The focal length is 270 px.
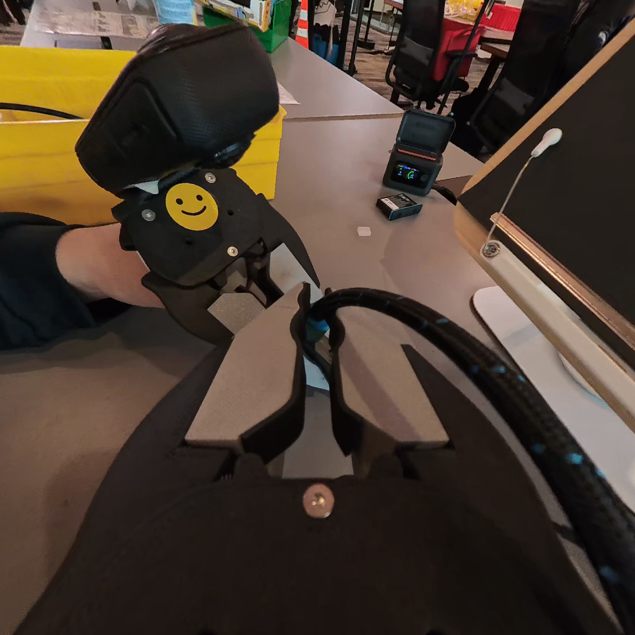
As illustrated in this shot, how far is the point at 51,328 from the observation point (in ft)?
0.683

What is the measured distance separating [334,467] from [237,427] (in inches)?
5.68

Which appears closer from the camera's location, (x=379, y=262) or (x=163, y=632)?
(x=163, y=632)

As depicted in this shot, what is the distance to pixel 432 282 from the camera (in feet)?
1.009

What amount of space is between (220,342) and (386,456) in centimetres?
11.3

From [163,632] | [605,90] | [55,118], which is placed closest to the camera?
[163,632]

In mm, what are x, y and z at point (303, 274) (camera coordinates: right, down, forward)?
(-9, -29, 179)

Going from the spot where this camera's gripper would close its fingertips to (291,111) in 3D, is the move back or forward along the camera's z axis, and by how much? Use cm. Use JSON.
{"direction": "forward", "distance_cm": 40.6}

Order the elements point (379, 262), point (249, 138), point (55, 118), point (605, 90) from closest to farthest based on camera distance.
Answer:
1. point (249, 138)
2. point (605, 90)
3. point (379, 262)
4. point (55, 118)

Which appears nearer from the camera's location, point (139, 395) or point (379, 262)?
point (139, 395)

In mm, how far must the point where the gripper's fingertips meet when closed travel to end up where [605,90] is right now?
236

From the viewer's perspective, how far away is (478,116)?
1.786m

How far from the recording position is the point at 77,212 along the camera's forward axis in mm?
271

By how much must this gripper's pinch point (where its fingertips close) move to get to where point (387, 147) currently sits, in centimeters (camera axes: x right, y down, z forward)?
(13.6, -31.6, 36.3)

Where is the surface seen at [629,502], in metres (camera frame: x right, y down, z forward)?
(0.223, 0.132, 0.191)

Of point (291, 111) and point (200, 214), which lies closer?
point (200, 214)

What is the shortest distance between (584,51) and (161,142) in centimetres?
207.9

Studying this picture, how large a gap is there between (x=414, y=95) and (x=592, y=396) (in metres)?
2.437

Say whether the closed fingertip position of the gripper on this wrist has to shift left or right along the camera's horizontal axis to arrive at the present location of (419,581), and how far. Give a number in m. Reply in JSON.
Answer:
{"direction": "right", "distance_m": 0.016}

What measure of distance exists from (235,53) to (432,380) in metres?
0.109

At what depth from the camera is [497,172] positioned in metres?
0.219

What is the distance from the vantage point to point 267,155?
0.309 meters

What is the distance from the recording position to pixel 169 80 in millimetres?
66

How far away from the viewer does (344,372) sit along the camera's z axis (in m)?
0.083

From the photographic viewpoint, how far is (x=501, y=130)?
1636 millimetres

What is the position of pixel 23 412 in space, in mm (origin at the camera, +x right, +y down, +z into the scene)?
(-200, 65, 182)

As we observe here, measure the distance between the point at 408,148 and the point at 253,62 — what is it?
15.44 inches
